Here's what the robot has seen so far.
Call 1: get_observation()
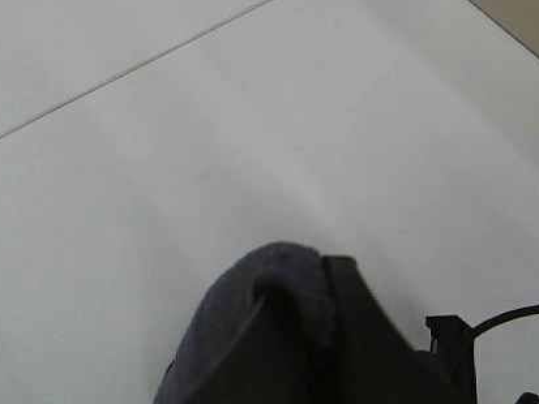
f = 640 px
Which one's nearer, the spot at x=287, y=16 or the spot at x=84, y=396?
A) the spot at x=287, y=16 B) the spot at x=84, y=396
B) the spot at x=84, y=396

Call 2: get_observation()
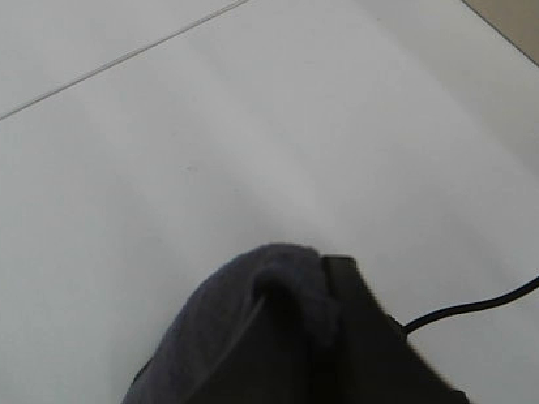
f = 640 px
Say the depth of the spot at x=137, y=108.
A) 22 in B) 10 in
A) 22 in

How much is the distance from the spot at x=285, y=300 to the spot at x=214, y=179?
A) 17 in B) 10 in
A) 17 in

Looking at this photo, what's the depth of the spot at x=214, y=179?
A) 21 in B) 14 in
A) 21 in

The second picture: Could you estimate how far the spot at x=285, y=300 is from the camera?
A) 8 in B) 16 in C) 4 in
C) 4 in

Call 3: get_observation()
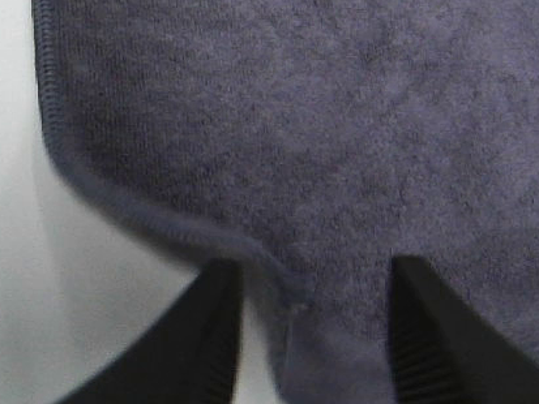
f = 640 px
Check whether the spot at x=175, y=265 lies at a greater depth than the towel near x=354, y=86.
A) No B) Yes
A) No

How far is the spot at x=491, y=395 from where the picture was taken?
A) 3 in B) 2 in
A) 3 in

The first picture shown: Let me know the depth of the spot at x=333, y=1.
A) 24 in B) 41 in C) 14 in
A) 24 in

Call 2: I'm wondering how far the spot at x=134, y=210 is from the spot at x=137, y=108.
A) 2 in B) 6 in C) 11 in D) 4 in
D) 4 in

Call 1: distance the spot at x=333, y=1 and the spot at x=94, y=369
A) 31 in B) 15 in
B) 15 in

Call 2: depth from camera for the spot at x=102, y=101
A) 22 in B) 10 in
A) 22 in

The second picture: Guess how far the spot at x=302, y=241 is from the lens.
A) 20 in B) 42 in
A) 20 in

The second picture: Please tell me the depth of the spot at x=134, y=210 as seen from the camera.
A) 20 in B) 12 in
A) 20 in

